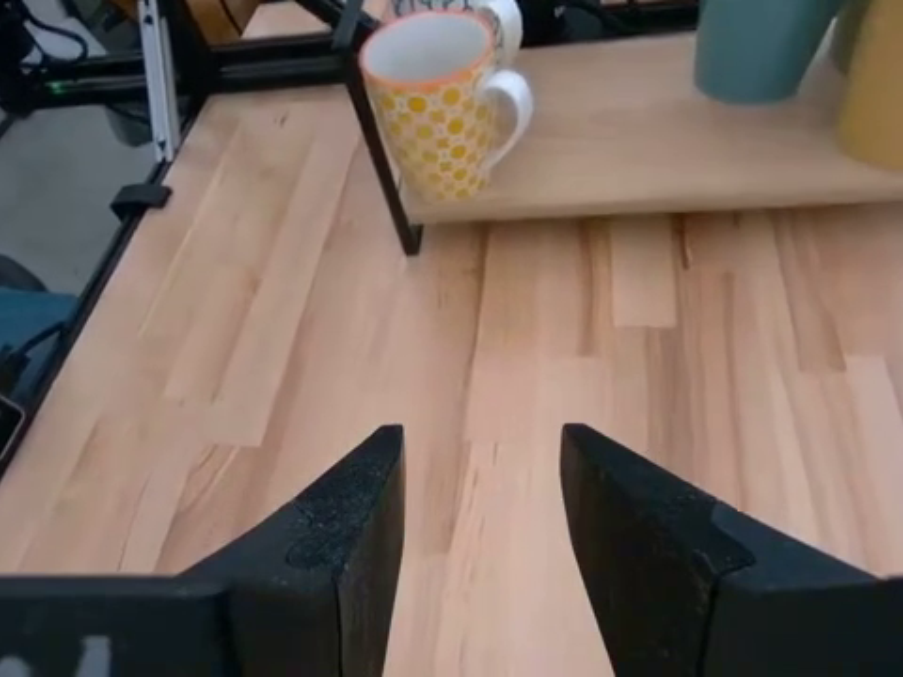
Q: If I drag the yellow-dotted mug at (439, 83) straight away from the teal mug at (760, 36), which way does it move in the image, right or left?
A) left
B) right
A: A)
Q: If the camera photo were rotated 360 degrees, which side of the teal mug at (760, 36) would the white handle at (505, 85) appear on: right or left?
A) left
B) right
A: A)
